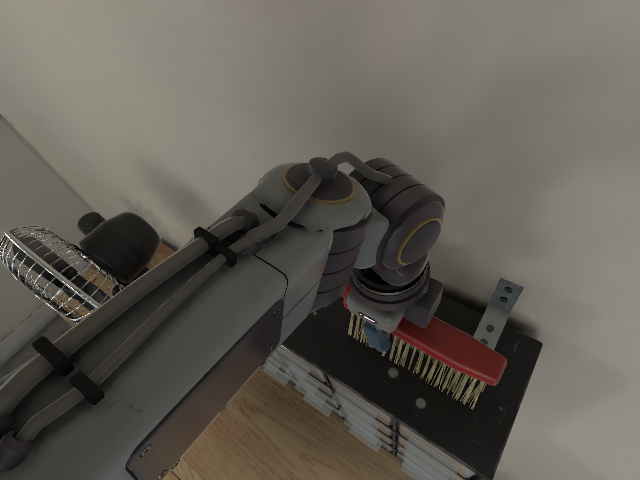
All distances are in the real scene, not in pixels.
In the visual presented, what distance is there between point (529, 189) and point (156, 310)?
0.296 meters

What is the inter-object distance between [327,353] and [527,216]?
0.866ft

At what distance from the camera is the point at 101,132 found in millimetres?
864

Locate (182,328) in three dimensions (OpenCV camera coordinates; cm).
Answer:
(-5.0, 3.2, 13.4)

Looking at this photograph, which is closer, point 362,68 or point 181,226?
point 362,68

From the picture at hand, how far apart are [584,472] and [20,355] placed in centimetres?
225.9

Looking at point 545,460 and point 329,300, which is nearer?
point 329,300

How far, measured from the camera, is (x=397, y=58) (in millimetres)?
288

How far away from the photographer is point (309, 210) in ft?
0.586

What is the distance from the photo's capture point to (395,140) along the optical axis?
0.351 metres

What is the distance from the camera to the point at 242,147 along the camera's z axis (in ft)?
1.740

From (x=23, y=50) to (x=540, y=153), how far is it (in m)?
0.974

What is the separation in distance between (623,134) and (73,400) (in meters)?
0.315

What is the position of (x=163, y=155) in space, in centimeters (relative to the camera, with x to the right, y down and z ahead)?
(-31.2, -16.9, 73.8)

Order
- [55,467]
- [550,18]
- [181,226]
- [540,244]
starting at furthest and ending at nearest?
[181,226], [540,244], [550,18], [55,467]

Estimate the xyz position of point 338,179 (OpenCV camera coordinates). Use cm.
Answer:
(1.0, -3.2, 19.8)

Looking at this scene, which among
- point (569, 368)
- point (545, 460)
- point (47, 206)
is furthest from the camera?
point (47, 206)

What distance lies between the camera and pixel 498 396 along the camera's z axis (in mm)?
390

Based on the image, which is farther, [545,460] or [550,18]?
[545,460]

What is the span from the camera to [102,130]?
84.9 cm

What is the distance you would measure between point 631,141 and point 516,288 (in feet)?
0.671

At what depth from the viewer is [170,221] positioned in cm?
111.0

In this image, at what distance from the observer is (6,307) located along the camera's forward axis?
5.650ft
